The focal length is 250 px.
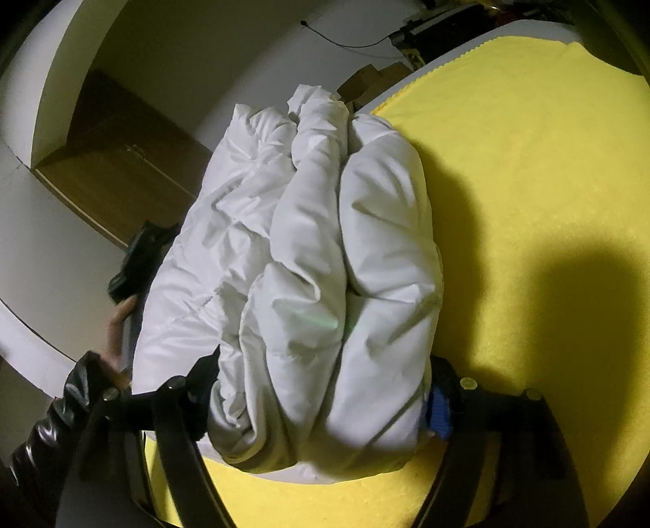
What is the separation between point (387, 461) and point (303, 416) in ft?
0.13

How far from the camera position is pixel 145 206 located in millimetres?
1100

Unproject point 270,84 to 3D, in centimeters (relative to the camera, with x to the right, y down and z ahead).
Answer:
(-40.0, -141.3, 152.7)

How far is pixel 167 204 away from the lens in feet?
4.08

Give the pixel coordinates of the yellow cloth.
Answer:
(528, 202)

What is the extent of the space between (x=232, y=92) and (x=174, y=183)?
2.943 ft

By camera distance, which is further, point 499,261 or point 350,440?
point 499,261

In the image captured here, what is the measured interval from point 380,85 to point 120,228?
5.004ft

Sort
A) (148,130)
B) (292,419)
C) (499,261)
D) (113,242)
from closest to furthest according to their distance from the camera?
(292,419), (499,261), (113,242), (148,130)

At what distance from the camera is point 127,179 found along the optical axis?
3.445ft

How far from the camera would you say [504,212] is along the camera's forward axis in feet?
0.45

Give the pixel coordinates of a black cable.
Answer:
(351, 46)

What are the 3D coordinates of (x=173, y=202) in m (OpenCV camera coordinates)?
(-0.892, -0.402, 1.288)

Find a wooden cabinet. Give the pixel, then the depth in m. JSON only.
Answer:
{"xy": [118, 171], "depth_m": 1.011}

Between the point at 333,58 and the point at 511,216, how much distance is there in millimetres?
1969

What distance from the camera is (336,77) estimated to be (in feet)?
4.95

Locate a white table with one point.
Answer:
(536, 29)

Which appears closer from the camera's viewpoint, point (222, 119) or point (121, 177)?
point (121, 177)

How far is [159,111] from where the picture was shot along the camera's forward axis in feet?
5.00

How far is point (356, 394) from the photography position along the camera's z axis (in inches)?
3.10

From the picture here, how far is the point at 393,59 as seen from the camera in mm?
1360
